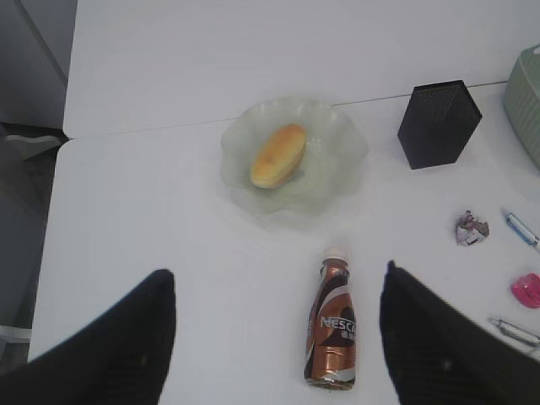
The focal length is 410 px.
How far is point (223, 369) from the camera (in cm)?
51.2
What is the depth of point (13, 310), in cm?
122.2
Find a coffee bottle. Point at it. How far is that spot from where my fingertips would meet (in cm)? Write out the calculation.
Where the fingertips would meet: at (278, 298), depth ≈ 12.0 cm
Coffee bottle: at (331, 348), depth ≈ 46.6 cm
Forward = object depth - fingertip depth = 46.6 - 12.0 = 34.6 cm
Right of the fingertips ≈ 6.5 cm
Down from the fingertips ≈ 14.6 cm
Total distance = √(forward² + right² + down²) = √(34.6² + 6.5² + 14.6²) = 38.1 cm
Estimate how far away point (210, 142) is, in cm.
69.1
